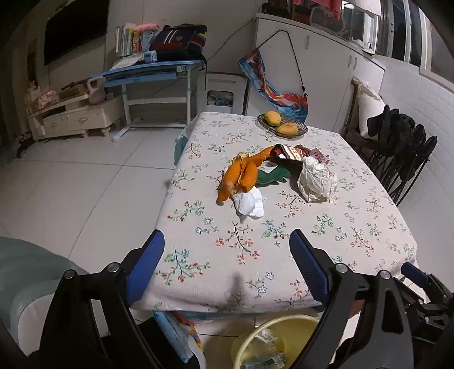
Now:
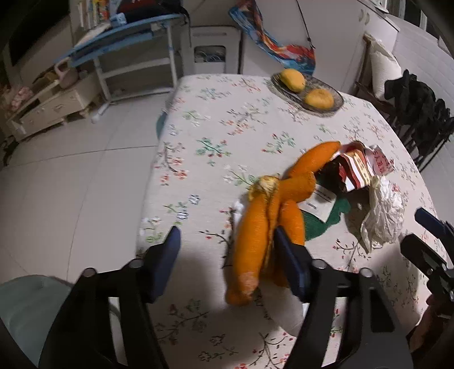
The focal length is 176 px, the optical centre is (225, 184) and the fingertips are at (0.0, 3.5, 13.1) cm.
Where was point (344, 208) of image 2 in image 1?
[285, 173]
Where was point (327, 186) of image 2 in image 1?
[273, 161]
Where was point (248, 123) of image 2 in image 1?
[238, 140]
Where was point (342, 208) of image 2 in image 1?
[284, 173]
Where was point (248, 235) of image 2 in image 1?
[231, 169]
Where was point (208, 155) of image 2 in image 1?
[214, 150]
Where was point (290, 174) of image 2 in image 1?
[254, 155]
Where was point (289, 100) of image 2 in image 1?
[267, 130]
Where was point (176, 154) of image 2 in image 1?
[197, 148]
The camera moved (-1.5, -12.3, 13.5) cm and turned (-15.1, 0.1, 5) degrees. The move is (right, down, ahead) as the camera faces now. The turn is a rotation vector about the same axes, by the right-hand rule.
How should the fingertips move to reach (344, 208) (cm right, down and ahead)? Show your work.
In image 1: (285, 173)
Lens distortion: too large to triangulate
Estimated depth ≈ 13.6 cm
Right of the camera ≈ 11.1 cm
Down from the camera ≈ 2.3 cm
From the fingertips = (right, down, depth) - fingertips = (11.1, 2.3, 13.6) - (0.0, 3.5, 13.1) = (11.1, -1.2, 0.5) cm
Between the fingers? no
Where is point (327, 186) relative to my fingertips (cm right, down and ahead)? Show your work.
In image 1: (273, 161)
Lens distortion: large, but it has little effect on this depth
Corrected for the turn = (273, 161) rotated by (15.1, -0.1, -5) degrees = (272, 106)
Shift in y = 106 - 186 = -80 px
Pixels from centre = 106 - 184 = -78 px
Depth = (focal length · move down - pixels from centre · move ahead) / shift = (176 · (-12.3) - (-78) · 13.5) / (-80) = (-2164.8 - (-1053)) / (-80) = -1111.8 / (-80) = 13.9 cm
Right of the camera ≈ 9.2 cm
Down from the camera ≈ 0.2 cm
From the fingertips = (right, down, depth) - fingertips = (9.2, 0.2, 13.9) - (0.0, 3.5, 13.1) = (9.2, -3.3, 0.8) cm
Between the fingers? no
